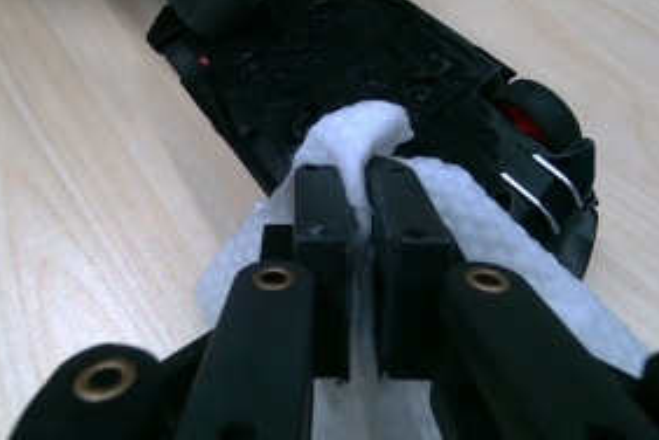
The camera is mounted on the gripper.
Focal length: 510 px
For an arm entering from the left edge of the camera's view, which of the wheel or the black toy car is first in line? The black toy car
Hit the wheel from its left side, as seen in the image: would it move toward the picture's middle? No
